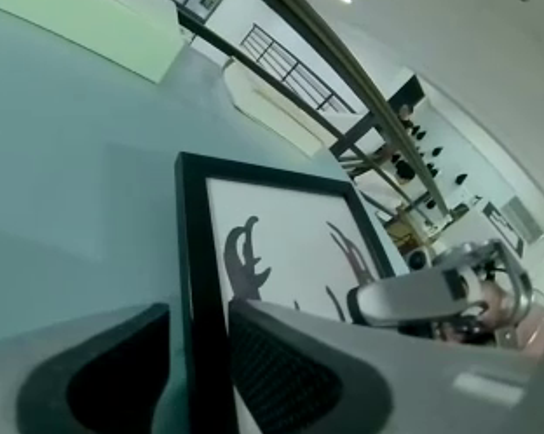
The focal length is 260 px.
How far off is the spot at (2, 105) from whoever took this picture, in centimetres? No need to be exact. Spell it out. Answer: Nine centimetres.
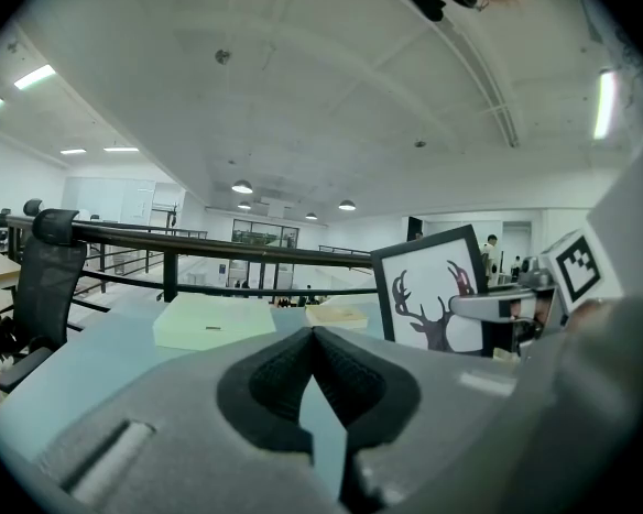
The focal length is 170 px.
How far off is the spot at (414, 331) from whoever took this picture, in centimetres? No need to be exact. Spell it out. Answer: Twenty-one centimetres.
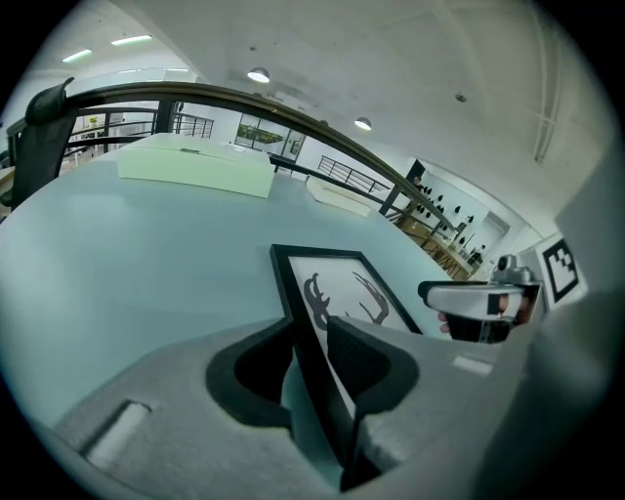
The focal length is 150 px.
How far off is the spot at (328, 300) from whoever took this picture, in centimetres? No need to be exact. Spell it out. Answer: Fourteen centimetres.
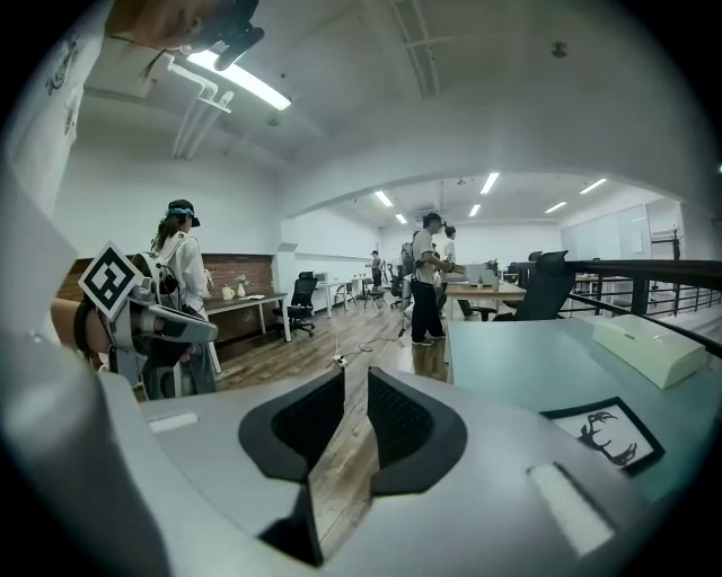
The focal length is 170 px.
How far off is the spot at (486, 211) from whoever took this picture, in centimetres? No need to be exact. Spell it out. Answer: Four hundred forty-one centimetres.
